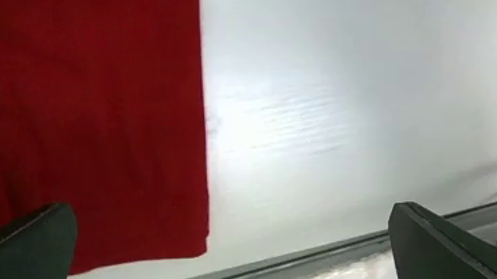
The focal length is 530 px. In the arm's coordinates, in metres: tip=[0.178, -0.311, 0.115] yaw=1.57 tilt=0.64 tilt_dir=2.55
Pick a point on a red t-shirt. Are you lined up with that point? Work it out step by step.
Red t-shirt: pixel (3, 26)
Where the gripper would land if lowered vertically: (145, 109)
Gap right in the image ≈ -0.055 m
Gap up in the image ≈ 0.043 m
Image right, in the arm's axes = (cos(yaw), sin(yaw)) = (cos(1.57), sin(1.57)) = (0.001, 1.000)
Image up, in the arm's axes = (-sin(yaw), cos(yaw)) = (-1.000, 0.001)
Move = gap right * image right + gap up * image up = -0.055 * (0.001, 1.000) + 0.043 * (-1.000, 0.001) = (-0.043, -0.055) m
Target = tip + move = (0.178, -0.311) + (-0.043, -0.055) = (0.135, -0.366) m
Distance to move = sqrt((-0.043)^2 + (-0.055)^2) = 0.070 m
Lined up (within 0.02 m)? 0.070 >= 0.02, so no
